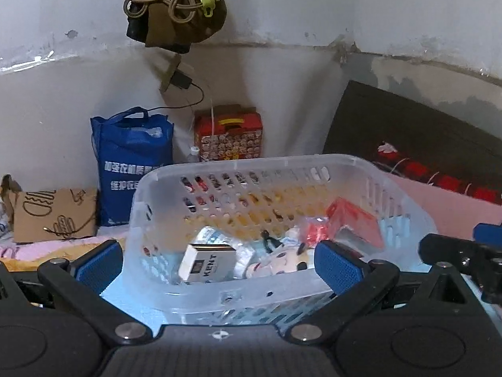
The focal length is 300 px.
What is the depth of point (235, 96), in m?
1.094
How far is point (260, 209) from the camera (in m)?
0.371
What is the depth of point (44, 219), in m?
0.861
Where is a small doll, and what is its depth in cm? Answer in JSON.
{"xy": [278, 261], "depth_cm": 25.3}
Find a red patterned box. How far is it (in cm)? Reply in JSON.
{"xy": [230, 133], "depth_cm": 109.0}
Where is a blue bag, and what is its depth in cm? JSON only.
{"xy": [132, 167], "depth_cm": 88.3}
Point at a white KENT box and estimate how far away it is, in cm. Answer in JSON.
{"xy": [206, 263], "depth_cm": 28.0}
